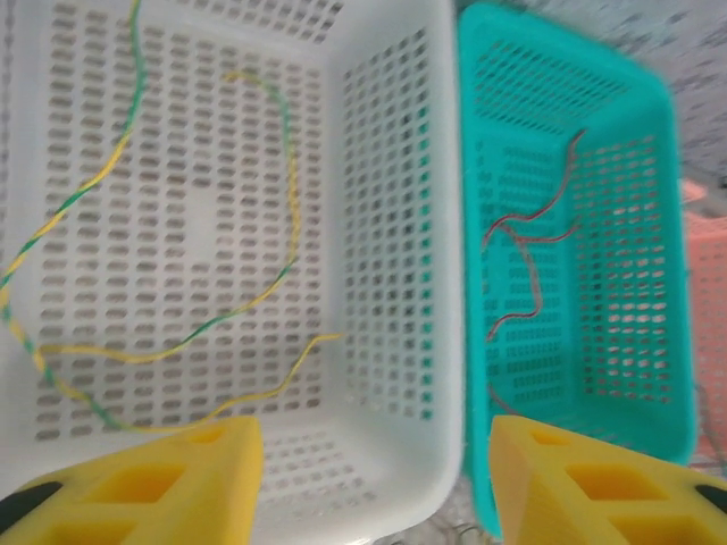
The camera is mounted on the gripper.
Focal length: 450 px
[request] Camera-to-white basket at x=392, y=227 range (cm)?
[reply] 29.5
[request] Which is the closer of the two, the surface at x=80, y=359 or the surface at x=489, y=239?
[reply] surface at x=80, y=359
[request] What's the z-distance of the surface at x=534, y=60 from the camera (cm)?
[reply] 34.6
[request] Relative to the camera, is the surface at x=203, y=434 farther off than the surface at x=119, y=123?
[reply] Nope.
